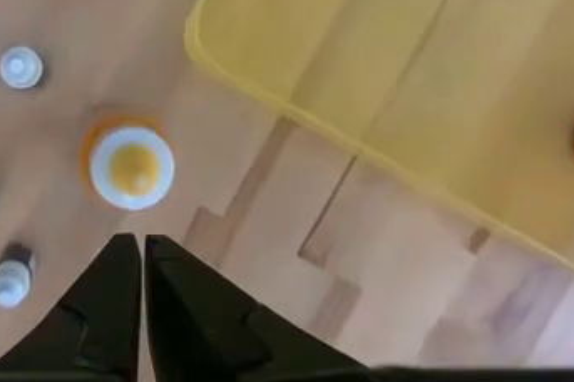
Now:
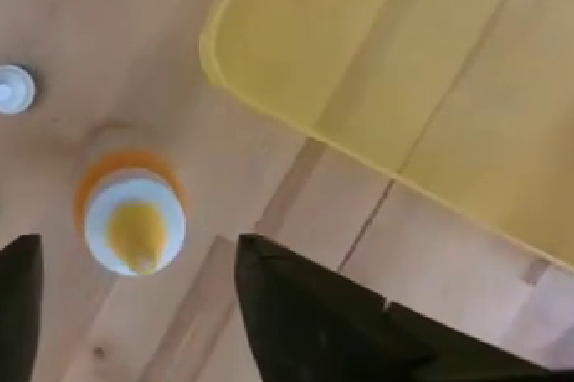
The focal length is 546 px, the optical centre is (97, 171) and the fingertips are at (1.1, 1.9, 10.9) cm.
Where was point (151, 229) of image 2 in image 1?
[147, 168]
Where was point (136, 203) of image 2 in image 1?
[135, 147]
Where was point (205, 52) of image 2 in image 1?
[189, 33]
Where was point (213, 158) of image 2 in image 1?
[196, 136]
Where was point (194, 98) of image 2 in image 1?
[179, 82]
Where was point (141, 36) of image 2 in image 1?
[134, 26]
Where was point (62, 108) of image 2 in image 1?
[63, 88]
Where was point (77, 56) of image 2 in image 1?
[78, 45]
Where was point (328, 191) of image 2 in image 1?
[297, 168]
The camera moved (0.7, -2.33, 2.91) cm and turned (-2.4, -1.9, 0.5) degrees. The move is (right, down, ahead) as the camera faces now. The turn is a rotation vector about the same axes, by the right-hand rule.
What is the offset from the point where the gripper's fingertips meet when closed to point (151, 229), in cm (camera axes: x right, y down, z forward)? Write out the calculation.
Match in image 1: (147, 168)
Lens distortion: small
Without the rotation = (147, 168) rotated by (2.4, 1.9, -0.5) degrees = (165, 145)
Parallax in y = 145 − 229 = -84 px
Pixels from centre = 145 − 171 = -26 px
Depth = (focal length × move down − pixels from centre × move ahead) / parallax = (546 × (-2.33) − (-26) × 2.91) / (-84) = (-1272.18 − (-75.66)) / (-84) = -1196.52 / (-84) = 14.2 cm
Right of the camera = (x − centre x) × depth / focal length = (151 − 97) × 14.2 / 546 = 1.4 cm
Down from the camera = (y − centre y) × depth / focal length = (229 − 171) × 14.2 / 546 = 1.5 cm
From the fingertips = (right, down, depth) − fingertips = (1.4, 1.5, 14.2) − (1.1, 1.9, 10.9) = (0.3, -0.4, 3.3) cm
Is that point where the fingertips would close? no
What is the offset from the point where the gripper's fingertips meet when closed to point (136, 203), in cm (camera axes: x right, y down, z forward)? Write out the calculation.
Match in image 1: (135, 147)
Lens distortion: small
Without the rotation = (135, 147) rotated by (2.4, 1.9, -0.5) degrees = (153, 124)
Parallax in y = 124 − 203 = -79 px
Pixels from centre = 124 − 171 = -47 px
Depth = (focal length × move down − pixels from centre × move ahead) / parallax = (546 × (-2.33) − (-47) × 2.91) / (-79) = (-1272.18 − (-136.77)) / (-79) = -1135.41 / (-79) = 14.4 cm
Right of the camera = (x − centre x) × depth / focal length = (136 − 97) × 14.4 / 546 = 1.0 cm
Down from the camera = (y − centre y) × depth / focal length = (203 − 171) × 14.4 / 546 = 0.8 cm
From the fingertips = (right, down, depth) − fingertips = (1.0, 0.8, 14.4) − (1.1, 1.9, 10.9) = (-0.1, -1.1, 3.5) cm
Is that point where the fingertips would close? no
